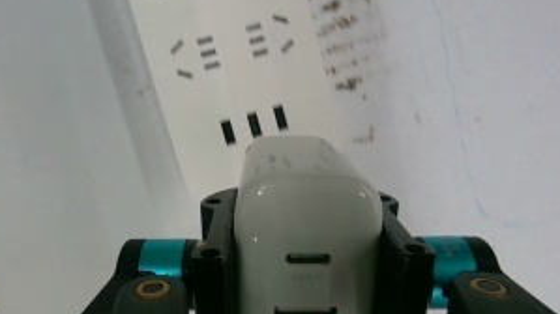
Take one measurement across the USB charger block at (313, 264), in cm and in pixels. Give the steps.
Physical size: about 2.8 cm
Edge pixels: (240, 258), (375, 270)
Apparent size = sqrt((375 - 240)^2 + (270 - 258)^2) = 136 px
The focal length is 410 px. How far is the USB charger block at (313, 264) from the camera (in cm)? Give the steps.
Depth = focal length * physical size / apparent size = 410 * 2.8 / 136 = 8.4 cm
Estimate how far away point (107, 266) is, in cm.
24.1
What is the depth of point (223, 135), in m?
0.209
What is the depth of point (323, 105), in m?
0.211
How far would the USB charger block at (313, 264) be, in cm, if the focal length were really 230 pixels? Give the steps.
Depth = focal length * physical size / apparent size = 230 * 2.8 / 136 = 4.7 cm
